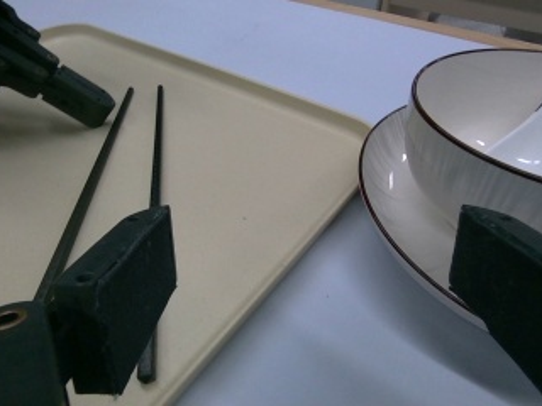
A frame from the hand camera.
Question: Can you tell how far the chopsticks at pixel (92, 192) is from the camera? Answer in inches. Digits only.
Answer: 8.5

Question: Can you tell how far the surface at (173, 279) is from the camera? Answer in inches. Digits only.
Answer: 3.7

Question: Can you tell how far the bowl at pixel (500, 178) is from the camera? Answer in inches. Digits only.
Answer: 4.8

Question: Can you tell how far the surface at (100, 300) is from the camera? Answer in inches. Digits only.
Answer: 2.5

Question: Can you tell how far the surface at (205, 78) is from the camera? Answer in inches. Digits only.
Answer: 12.4

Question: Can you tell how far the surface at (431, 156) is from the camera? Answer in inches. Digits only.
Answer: 5.7

